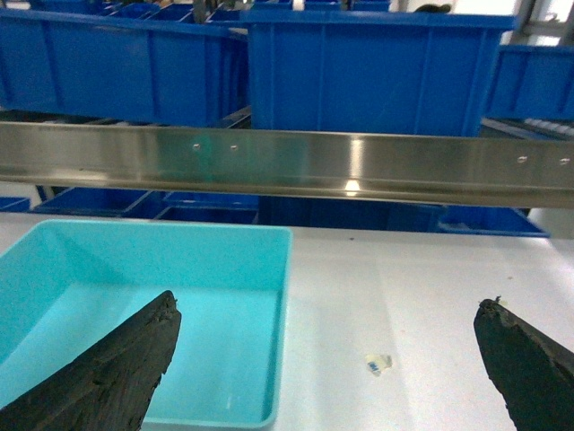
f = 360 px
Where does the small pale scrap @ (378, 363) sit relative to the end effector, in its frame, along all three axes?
8.0 centimetres right, 25.6 centimetres down, 18.5 centimetres forward.
